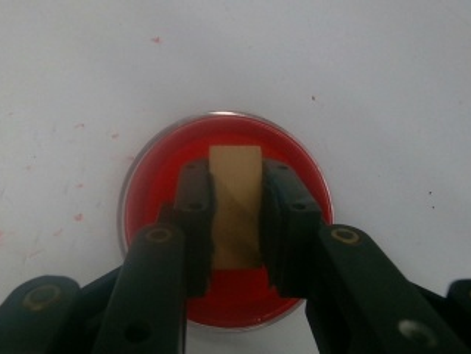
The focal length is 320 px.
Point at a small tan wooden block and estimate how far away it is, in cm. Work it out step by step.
Location: (234, 160)
Opposite edges: (235, 146), (235, 267)
Apparent size = 267 - 146 = 121 px
Actual size ≈ 3.6 cm
Distance from the camera = focal length × actual size / apparent size = 320 × 3.6 / 121 = 9.5 cm
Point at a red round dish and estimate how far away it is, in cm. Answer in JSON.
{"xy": [240, 306], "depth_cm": 11.2}
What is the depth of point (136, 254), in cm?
6.6
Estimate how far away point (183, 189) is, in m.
0.09
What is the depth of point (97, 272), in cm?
12.1
